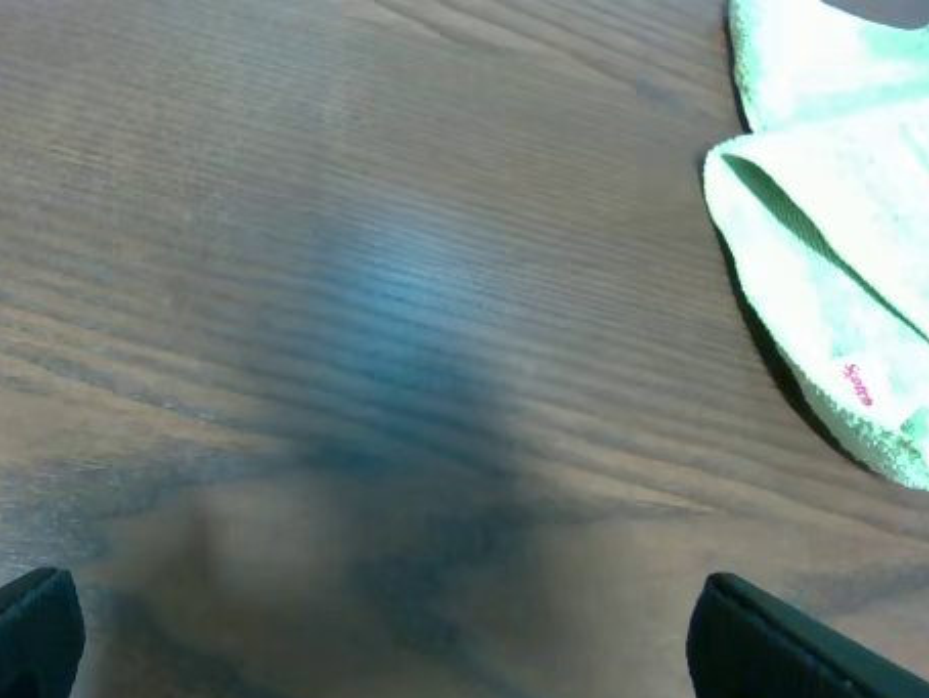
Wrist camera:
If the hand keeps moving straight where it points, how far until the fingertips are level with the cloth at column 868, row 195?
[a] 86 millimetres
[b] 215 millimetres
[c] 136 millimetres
b
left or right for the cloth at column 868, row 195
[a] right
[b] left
a
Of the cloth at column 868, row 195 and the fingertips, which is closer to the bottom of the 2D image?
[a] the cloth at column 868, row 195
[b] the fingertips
b
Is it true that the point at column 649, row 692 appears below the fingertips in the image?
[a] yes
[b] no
a
